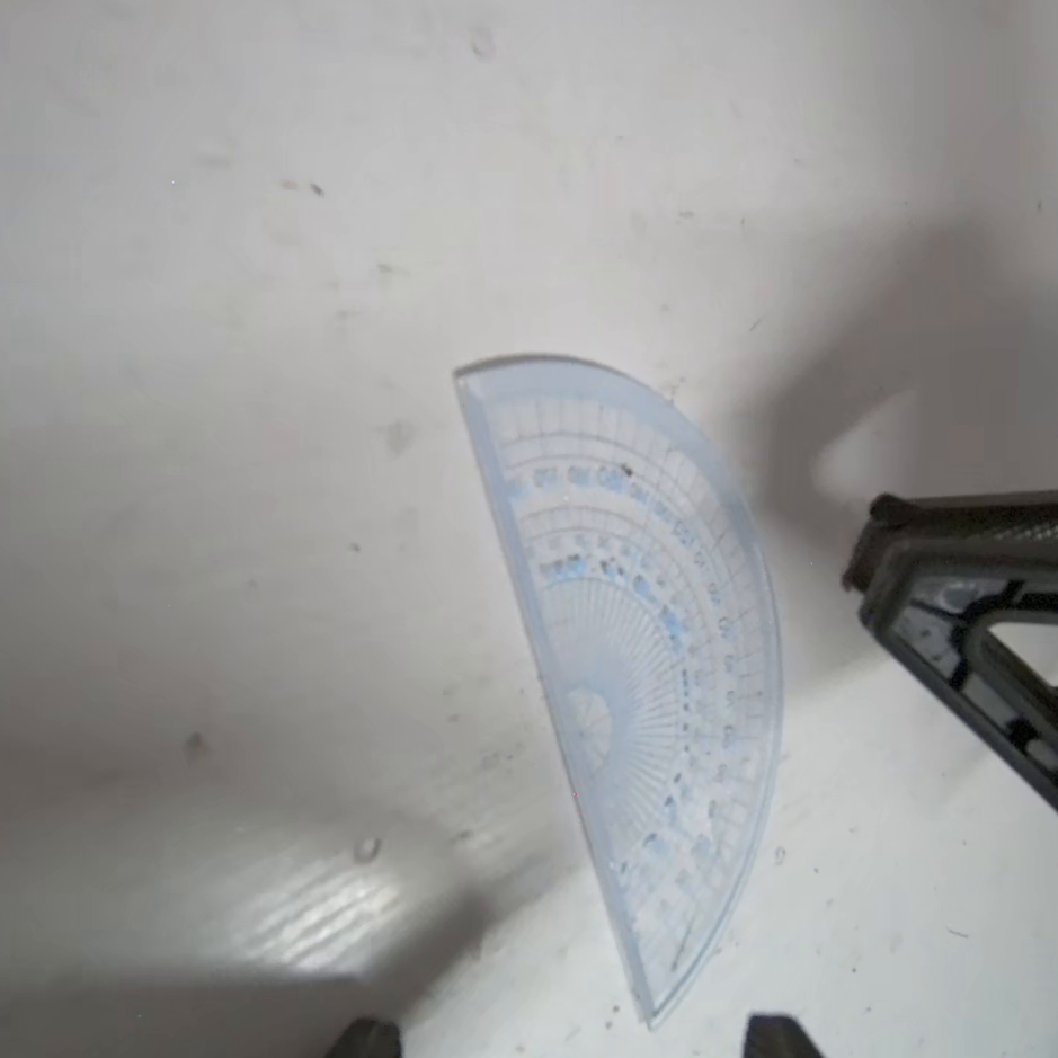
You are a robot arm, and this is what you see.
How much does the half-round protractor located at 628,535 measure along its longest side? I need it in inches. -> 3.9 in
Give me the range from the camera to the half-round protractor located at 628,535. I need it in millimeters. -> 122 mm
